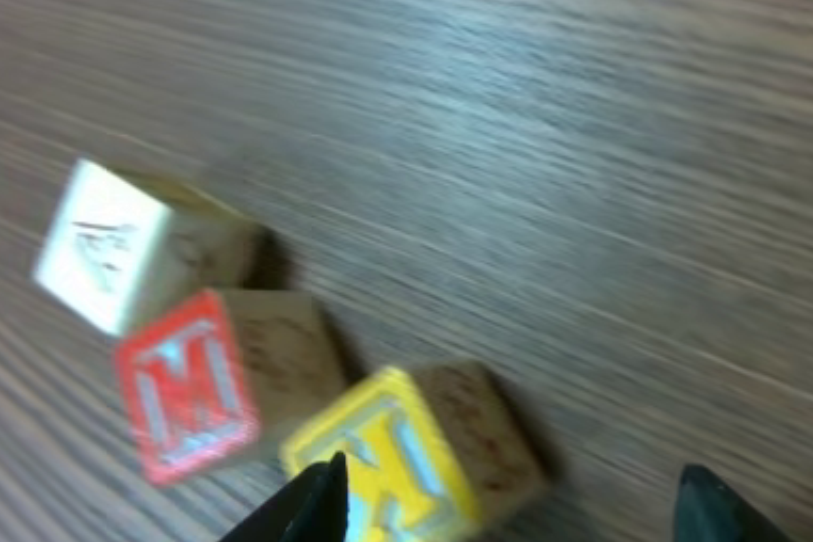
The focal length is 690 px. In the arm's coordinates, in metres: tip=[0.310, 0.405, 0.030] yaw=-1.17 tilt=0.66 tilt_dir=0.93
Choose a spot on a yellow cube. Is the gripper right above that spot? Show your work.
Yellow cube: pixel (404, 466)
Where the gripper would land: (585, 451)
Offset right in the image ≈ -0.022 m
Offset up in the image ≈ 0.001 m
Image right, in the arm's axes = (cos(yaw), sin(yaw)) = (cos(-1.17), sin(-1.17)) = (0.390, -0.921)
Image up, in the arm's axes = (-sin(yaw), cos(yaw)) = (0.921, 0.390)
Move = offset right × image right + offset up × image up = -0.022 × (0.390, -0.921) + 0.001 × (0.921, 0.390) = (-0.008, 0.021) m
Target = tip + move = (0.310, 0.405) + (-0.008, 0.021) = (0.302, 0.426) m
Length of the move = √((-0.008)² + 0.021²) = 0.022 m
Lined up (within 0.02 m)? 0.022 ≥ 0.02, so no
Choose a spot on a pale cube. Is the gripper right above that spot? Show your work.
Pale cube: pixel (114, 246)
Where the gripper would land: (585, 451)
Offset right in the image ≈ -0.094 m
Offset up in the image ≈ 0.040 m
Image right, in the arm's axes = (cos(yaw), sin(yaw)) = (cos(-1.17), sin(-1.17)) = (0.390, -0.921)
Image up, in the arm's axes = (-sin(yaw), cos(yaw)) = (0.921, 0.390)
Move = offset right × image right + offset up × image up = -0.094 × (0.390, -0.921) + 0.040 × (0.921, 0.390) = (0.000, 0.102) m
Target = tip + move = (0.310, 0.405) + (0.000, 0.102) = (0.310, 0.507) m
Length of the move = √(0.000² + 0.102²) = 0.102 m
Lined up (within 0.02 m)? 0.102 ≥ 0.02, so no
